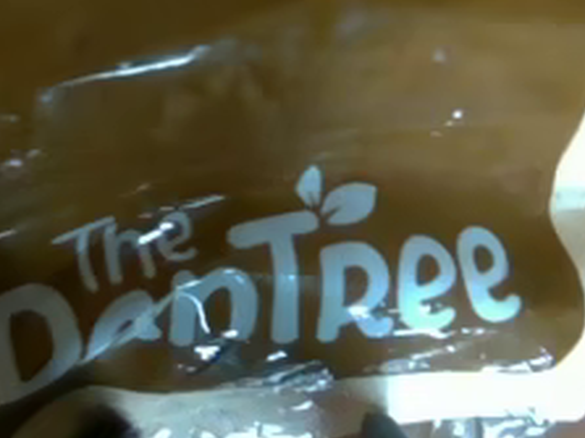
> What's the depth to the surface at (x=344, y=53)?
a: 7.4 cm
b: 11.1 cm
a
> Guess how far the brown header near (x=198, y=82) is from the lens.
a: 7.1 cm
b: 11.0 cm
a
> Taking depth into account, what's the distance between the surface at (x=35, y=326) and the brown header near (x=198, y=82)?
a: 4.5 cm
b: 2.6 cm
b
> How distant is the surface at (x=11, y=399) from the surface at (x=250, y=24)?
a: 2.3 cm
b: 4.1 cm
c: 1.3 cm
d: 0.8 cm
b
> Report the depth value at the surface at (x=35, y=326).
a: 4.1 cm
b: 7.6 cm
b
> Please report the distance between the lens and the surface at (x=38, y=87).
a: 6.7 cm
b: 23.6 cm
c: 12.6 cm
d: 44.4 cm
a
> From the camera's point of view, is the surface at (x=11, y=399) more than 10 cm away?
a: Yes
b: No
b
